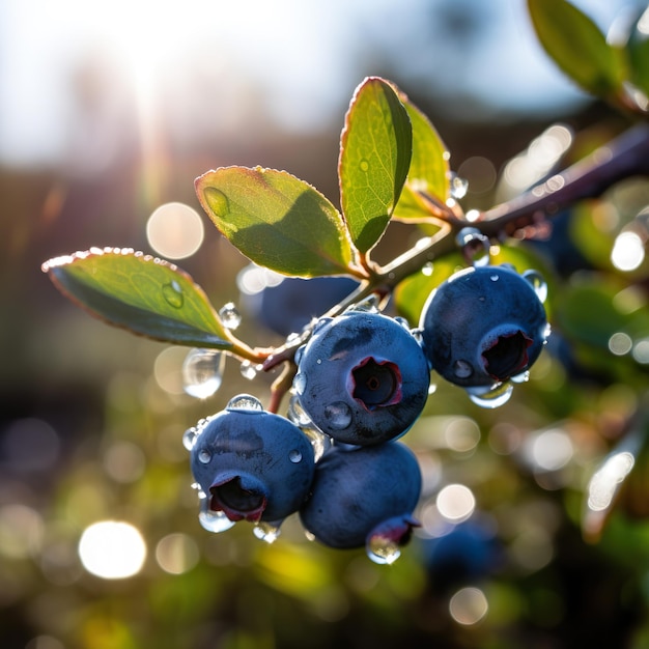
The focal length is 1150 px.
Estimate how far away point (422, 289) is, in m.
0.15
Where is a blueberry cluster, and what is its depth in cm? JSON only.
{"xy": [363, 412], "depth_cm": 11.2}
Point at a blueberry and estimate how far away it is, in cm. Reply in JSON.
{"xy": [362, 377], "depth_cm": 11.3}
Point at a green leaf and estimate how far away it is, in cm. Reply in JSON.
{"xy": [140, 295], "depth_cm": 12.2}
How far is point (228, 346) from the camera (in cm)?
12.5
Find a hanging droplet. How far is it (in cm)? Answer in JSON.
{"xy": [202, 372], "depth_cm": 13.3}
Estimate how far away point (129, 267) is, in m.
0.12
